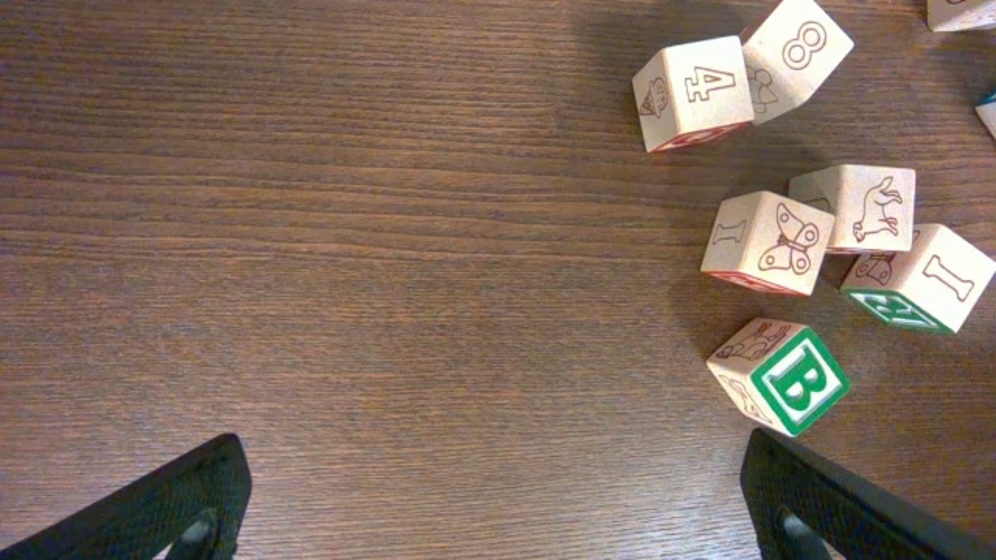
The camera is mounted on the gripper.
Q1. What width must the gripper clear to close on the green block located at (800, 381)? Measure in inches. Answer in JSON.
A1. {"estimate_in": 1.1}

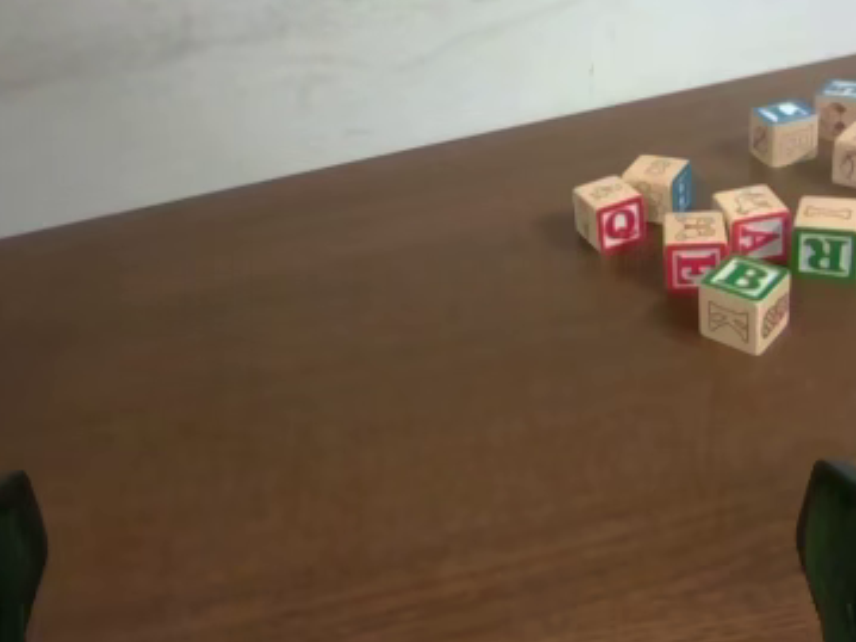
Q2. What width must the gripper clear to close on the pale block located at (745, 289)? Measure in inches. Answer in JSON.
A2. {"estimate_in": 1.7}

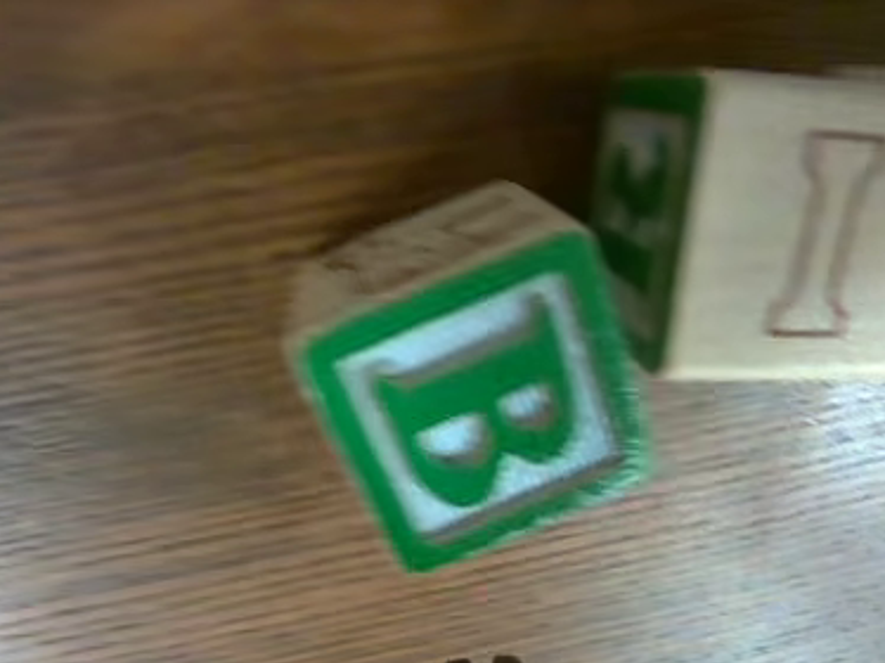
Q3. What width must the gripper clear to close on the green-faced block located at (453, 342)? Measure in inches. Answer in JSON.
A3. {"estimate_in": 1.2}

